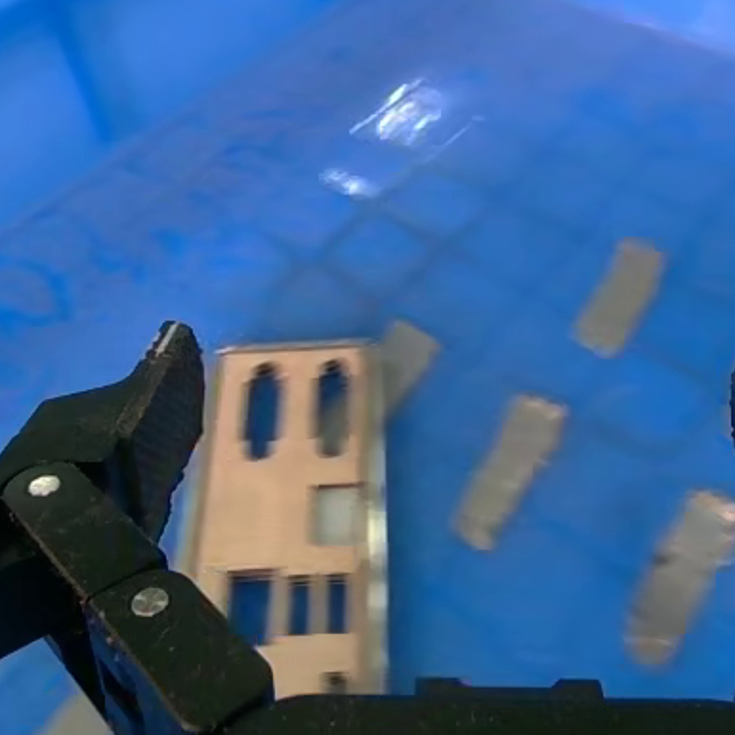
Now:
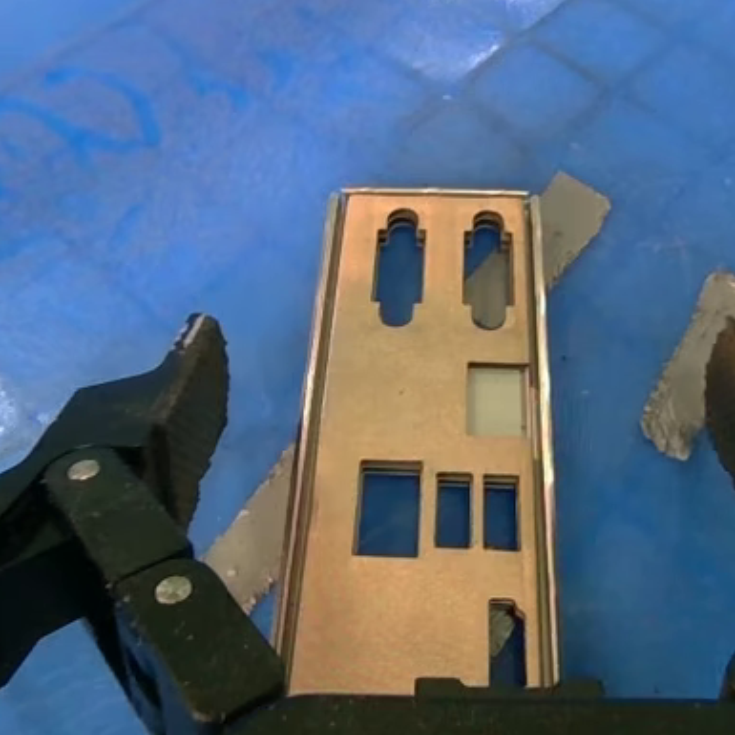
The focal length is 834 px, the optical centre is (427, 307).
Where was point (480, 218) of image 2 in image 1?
[330, 365]
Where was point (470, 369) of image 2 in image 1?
[316, 490]
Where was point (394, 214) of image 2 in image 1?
[260, 367]
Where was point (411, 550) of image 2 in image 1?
[263, 639]
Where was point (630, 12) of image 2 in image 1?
[460, 179]
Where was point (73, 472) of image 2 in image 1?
on the gripper
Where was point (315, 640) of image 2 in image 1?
hidden
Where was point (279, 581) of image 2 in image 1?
hidden
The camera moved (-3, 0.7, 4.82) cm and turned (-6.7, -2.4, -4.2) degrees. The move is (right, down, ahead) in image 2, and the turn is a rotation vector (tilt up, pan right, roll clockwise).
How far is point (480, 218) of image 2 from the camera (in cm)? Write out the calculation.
Same point in image 1: (330, 365)
Lens distortion: small
Corrected for the turn = (330, 365) rotated by (6.7, 2.4, 4.2) degrees = (365, 261)
Parallax in x = 365 - 480 = -115 px
Pixels from centre = 365 - 427 = -62 px
Depth = (focal length * move right - pixels from centre * move ahead) / parallax = (834 * (-3) - (-62) * 4.82) / (-115) = (-2502 - (-298.84)) / (-115) = -2203.16 / (-115) = 19.2 cm
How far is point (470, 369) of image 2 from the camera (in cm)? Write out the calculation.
Same point in image 1: (316, 490)
Lens distortion: small
Corrected for the turn = (316, 490) rotated by (6.7, 2.4, 4.2) degrees = (344, 382)
Parallax in x = 344 - 470 = -126 px
Pixels from centre = 344 - 427 = -83 px
Depth = (focal length * move right - pixels from centre * move ahead) / parallax = (834 * (-3) - (-83) * 4.82) / (-126) = (-2502 - (-400.06)) / (-126) = -2101.94 / (-126) = 16.7 cm
